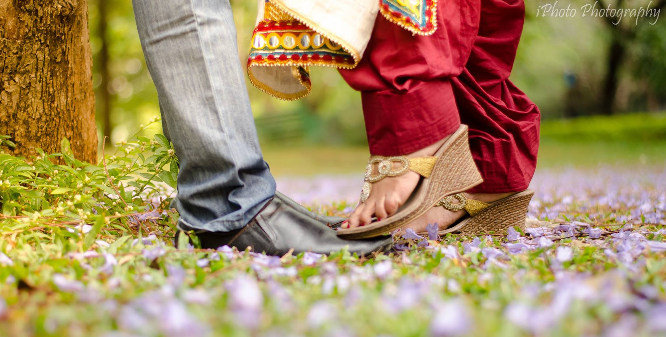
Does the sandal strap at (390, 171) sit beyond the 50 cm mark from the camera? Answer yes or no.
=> Yes.
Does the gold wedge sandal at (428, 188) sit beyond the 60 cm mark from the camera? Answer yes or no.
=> Yes.
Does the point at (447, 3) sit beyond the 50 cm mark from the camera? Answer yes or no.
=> Yes.
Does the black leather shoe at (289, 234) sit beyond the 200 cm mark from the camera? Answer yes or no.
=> No.
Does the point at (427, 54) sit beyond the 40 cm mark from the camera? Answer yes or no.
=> Yes.
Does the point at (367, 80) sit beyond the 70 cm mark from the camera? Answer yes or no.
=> Yes.
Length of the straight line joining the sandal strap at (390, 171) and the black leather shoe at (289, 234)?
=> Approximately 16.7 cm.
